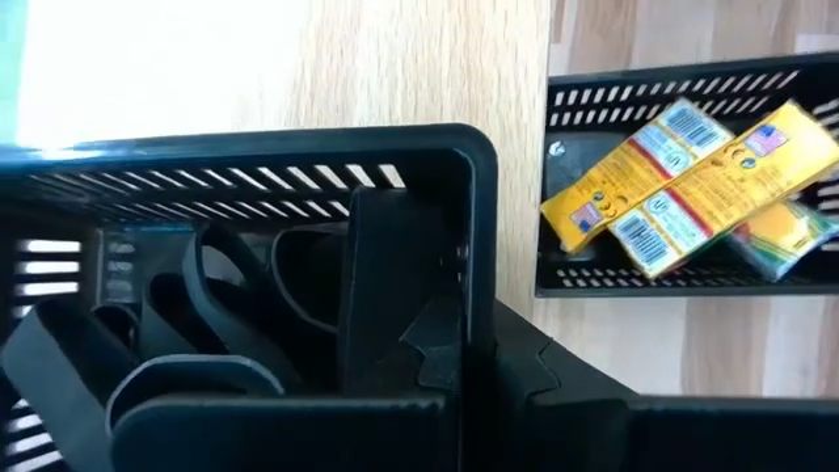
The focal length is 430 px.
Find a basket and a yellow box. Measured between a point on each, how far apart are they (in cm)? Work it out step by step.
Basket: at (601, 104), depth ≈ 23.0 cm
Yellow box: at (677, 139), depth ≈ 21.5 cm
Offset across the image ≈ 4.0 cm
Depth offset = 23.0 − 21.5 = 1.5 cm
Distance = √(offset across the image² + depth offset²) = √(4.0² + 1.5²) = 4.3 cm
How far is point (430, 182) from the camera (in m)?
0.105
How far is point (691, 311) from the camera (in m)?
0.248
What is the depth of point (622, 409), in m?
0.037
